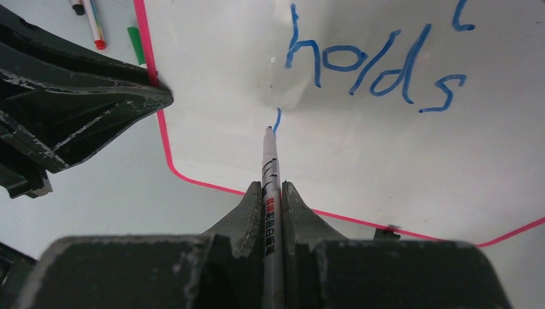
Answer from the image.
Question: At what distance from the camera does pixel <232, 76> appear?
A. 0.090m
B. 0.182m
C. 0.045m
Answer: B

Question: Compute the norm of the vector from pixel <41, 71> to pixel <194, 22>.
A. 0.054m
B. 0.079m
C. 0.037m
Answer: B

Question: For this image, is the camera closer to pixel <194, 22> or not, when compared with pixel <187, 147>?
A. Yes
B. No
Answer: A

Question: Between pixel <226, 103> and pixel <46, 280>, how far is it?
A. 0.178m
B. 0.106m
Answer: A

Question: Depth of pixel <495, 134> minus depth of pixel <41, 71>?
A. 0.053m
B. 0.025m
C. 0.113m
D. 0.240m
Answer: A

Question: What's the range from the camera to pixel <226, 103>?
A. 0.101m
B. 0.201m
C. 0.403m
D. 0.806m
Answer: B

